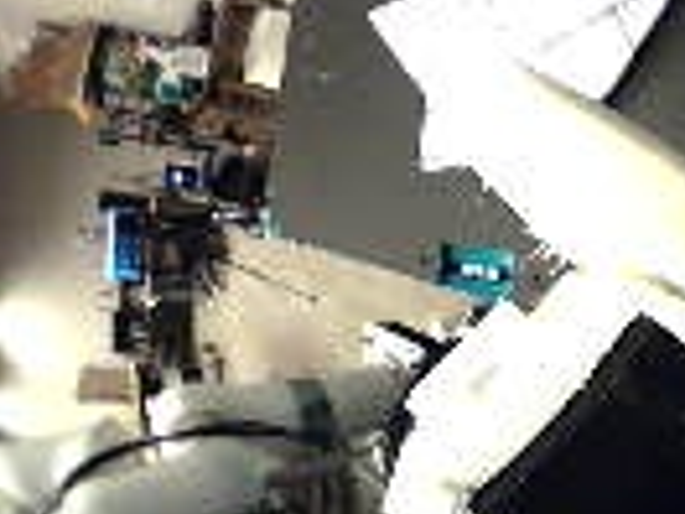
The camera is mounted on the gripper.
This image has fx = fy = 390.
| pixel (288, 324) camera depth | 2.78 meters |
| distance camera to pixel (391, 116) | 0.48 meters |
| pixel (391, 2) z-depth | 0.47 meters |
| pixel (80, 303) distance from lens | 4.74 meters |
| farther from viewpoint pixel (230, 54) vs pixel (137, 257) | pixel (137, 257) |
